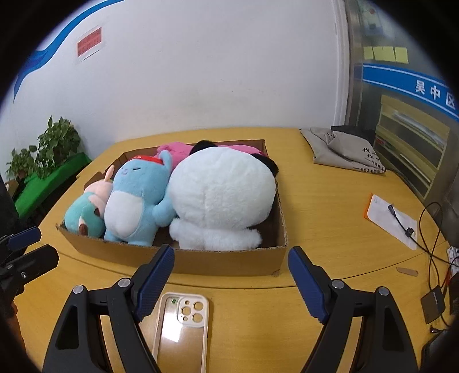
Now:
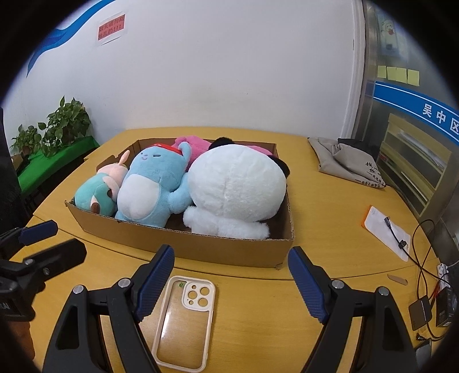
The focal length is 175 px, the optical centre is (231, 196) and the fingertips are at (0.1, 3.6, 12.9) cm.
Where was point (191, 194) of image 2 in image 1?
[174, 206]
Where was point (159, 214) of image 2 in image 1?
[145, 229]
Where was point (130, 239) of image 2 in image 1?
[119, 258]
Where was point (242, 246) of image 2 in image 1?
[233, 256]
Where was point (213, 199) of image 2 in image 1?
[194, 211]
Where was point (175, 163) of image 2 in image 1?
[156, 174]
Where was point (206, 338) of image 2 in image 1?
[203, 354]
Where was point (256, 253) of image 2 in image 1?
[250, 261]
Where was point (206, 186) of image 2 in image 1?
[184, 197]
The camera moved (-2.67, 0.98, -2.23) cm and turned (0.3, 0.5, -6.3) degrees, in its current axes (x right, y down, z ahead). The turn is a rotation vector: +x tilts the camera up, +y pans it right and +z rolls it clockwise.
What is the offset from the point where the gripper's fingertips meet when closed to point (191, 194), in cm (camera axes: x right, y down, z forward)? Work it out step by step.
Same point in image 1: (174, 206)
Lens distortion: too large to triangulate
Estimated depth ≈ 27.7 cm
Right of the camera ≈ -6.5 cm
Down from the camera ≈ -0.3 cm
From the fingertips = (right, down, depth) - fingertips = (-6.5, -0.3, 27.7) - (0.1, 3.6, 12.9) = (-6.6, -3.9, 14.8) cm
If I closed now, would that point be between the fingertips? no
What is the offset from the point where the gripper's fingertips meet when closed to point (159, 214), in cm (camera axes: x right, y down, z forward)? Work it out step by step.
Same point in image 1: (145, 229)
Lens distortion: too large to triangulate
Estimated depth ≈ 28.6 cm
Right of the camera ≈ -12.7 cm
Down from the camera ≈ 3.1 cm
From the fingertips = (right, down, depth) - fingertips = (-12.7, 3.1, 28.6) - (0.1, 3.6, 12.9) = (-12.8, -0.5, 15.7) cm
If I closed now, would that point be between the fingertips? no
